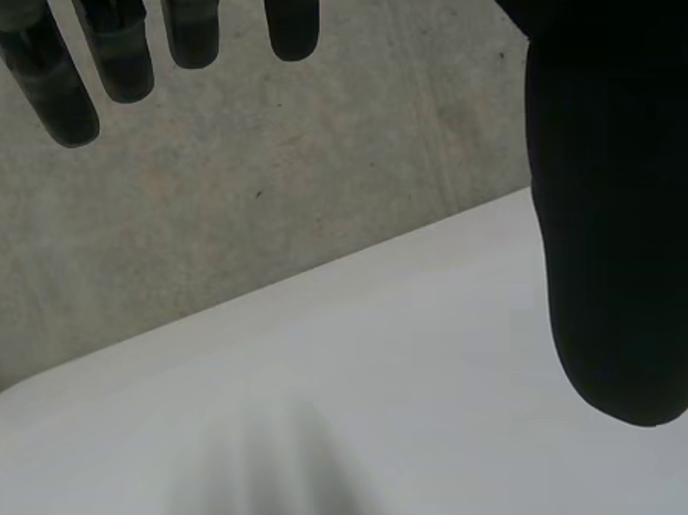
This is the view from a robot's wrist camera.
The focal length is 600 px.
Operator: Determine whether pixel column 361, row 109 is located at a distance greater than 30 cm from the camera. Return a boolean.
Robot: True
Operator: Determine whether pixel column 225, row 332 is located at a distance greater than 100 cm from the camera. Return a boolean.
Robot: False
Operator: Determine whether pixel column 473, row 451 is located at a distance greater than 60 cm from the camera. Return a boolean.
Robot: False
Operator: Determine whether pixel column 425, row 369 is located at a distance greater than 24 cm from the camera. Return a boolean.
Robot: True
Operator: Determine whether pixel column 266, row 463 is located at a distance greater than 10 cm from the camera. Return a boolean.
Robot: True
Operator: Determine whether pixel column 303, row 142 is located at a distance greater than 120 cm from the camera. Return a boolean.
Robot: False
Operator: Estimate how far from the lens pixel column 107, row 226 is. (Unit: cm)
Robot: 63.2 cm.
